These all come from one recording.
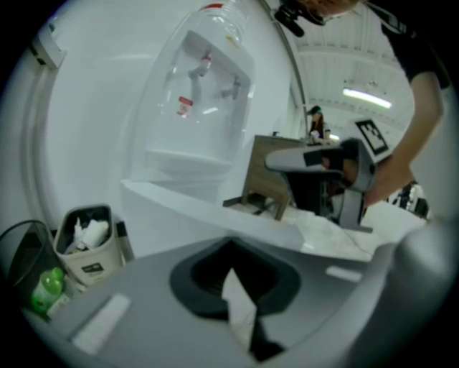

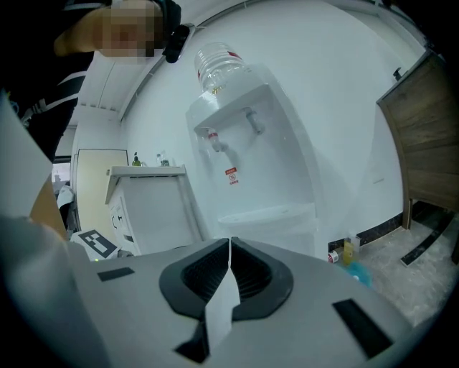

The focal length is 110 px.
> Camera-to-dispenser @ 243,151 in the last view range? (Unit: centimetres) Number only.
27.3
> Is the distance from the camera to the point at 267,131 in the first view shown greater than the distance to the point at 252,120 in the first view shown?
yes
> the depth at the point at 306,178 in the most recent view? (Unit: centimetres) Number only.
19.2
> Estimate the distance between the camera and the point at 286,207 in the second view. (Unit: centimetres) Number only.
22.0
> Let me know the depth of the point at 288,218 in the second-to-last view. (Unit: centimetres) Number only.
102.3
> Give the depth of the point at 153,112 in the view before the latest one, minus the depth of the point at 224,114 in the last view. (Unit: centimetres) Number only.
-11.8
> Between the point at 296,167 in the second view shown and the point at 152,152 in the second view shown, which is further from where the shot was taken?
point at 152,152 in the second view shown
